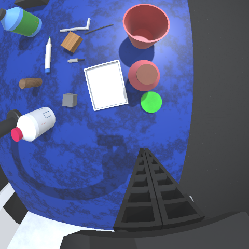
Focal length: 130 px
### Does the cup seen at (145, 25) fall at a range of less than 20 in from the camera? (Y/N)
Y

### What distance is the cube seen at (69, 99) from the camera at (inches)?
11.7 in

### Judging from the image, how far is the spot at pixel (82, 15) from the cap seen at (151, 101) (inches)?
11.8 in

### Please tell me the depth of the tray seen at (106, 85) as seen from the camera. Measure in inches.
12.1 in

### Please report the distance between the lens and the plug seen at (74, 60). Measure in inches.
11.2 in

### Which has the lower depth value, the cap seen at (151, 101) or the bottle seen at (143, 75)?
the bottle

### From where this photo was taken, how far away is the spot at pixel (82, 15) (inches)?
9.8 in

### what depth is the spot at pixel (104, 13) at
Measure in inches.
9.7 in

